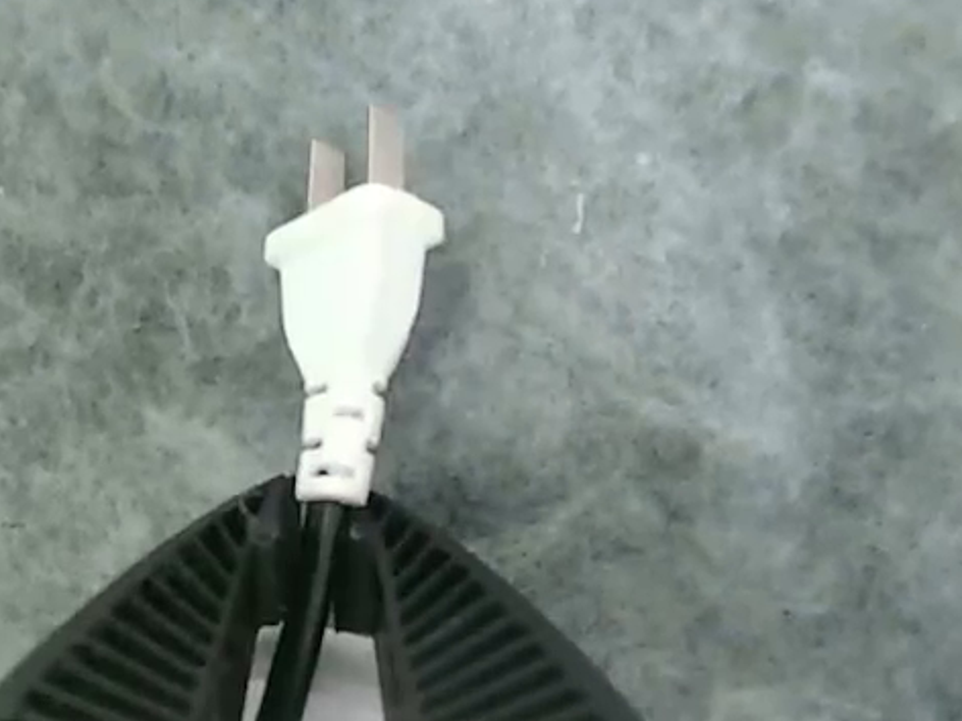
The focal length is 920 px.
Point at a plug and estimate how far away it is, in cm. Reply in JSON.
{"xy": [351, 284], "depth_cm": 11.9}
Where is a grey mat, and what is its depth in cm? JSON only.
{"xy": [736, 121], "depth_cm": 13.9}
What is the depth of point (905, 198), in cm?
13.9
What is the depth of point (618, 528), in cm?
13.6
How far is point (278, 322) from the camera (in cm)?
13.7
